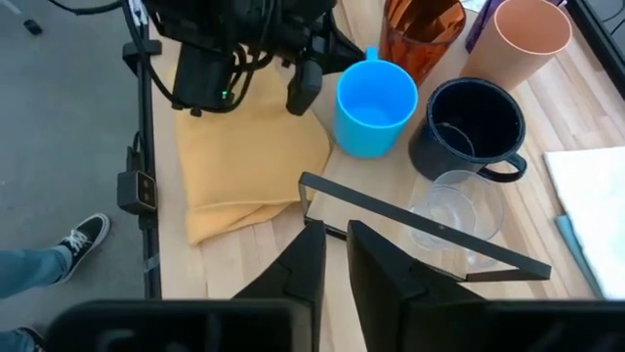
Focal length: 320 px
Q: Please tell me the depth of pixel [88, 168] as seen from the camera. Answer in m.
A: ~1.36 meters
Q: Distance of pixel [70, 86] from the lens in m?
A: ~1.50 meters
Q: Is pixel [113, 139] less than 0.99 meters out from the lens? (Y/N)
A: N
Q: Which lies at a shorter distance from the camera: pixel [243, 213] or pixel [104, 113]?
A: Pixel [243, 213]
Q: Can you see whether pixel [210, 122] or pixel [108, 23] is farther from the camera?
A: Pixel [108, 23]
